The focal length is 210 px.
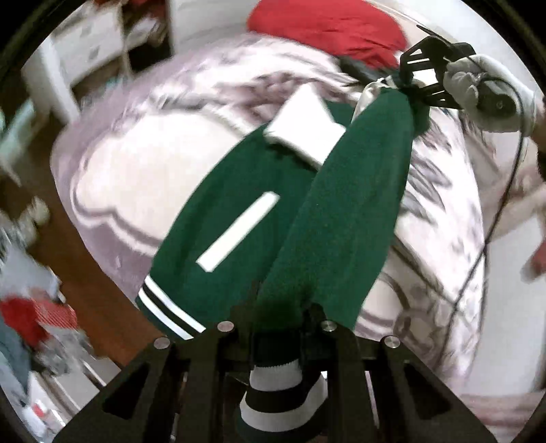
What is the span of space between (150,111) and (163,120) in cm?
7.7

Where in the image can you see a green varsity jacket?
(341,211)

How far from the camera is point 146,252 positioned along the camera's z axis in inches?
11.51

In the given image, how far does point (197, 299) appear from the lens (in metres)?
0.26

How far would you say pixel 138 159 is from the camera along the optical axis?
0.35m

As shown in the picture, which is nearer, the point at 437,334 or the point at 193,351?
the point at 193,351

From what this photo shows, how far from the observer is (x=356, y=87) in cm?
54.3

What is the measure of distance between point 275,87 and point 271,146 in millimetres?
285

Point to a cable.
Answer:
(500, 210)

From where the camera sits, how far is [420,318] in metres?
0.34

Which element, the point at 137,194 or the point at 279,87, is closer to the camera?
the point at 137,194

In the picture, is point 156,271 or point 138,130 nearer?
point 156,271

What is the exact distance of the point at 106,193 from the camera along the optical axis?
12.41 inches

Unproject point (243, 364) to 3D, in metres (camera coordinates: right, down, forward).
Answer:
(-0.012, 0.047, 0.064)

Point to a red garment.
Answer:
(324, 27)

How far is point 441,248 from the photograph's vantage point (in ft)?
1.33

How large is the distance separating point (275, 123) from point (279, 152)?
61mm

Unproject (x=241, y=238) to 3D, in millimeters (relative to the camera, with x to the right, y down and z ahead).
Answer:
(-53, 9, 300)

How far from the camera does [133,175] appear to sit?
337 mm

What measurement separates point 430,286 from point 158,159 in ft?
2.09

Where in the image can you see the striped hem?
(273, 395)

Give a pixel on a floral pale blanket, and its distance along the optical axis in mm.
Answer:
[113, 184], 324 mm
